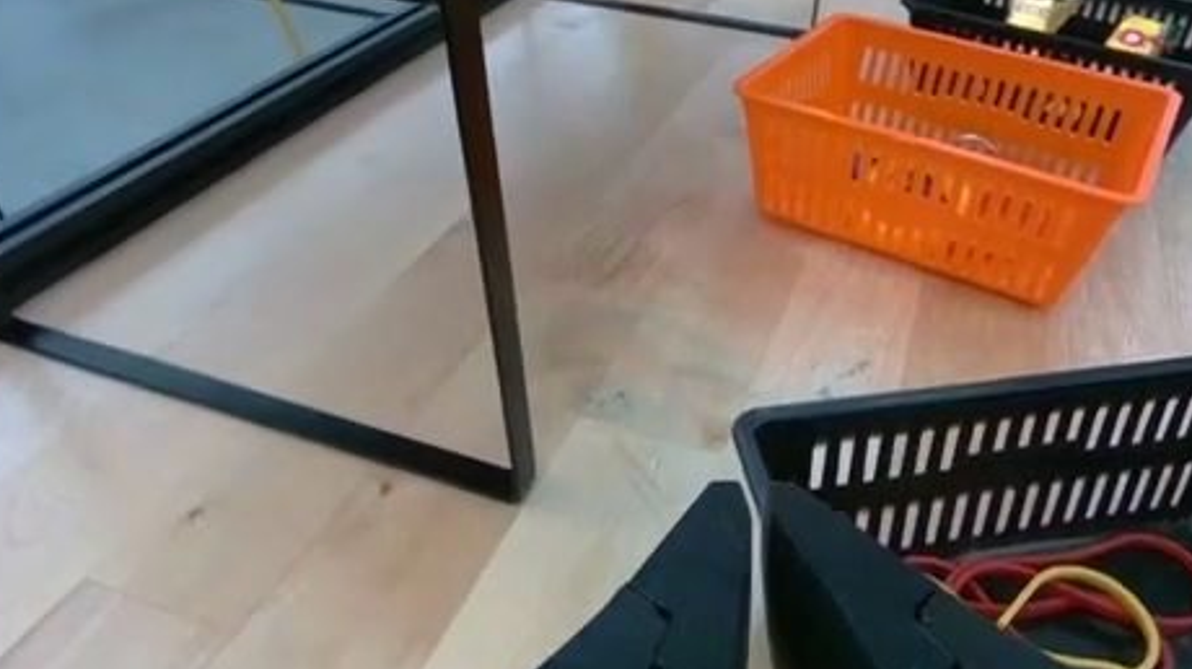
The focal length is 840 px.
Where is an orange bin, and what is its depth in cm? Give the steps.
Pixel: (934, 143)
Edge pixels: (745, 109), (1135, 204)
Span in the image = sqrt((1135 - 745)^2 + (204 - 109)^2) = 401 px
True span: about 14.5 cm
Distance = focal length * true span / span in the image = 840 * 14.5 / 401 = 30.4 cm
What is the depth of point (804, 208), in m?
0.35
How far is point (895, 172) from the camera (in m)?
0.32
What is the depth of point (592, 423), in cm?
27.2
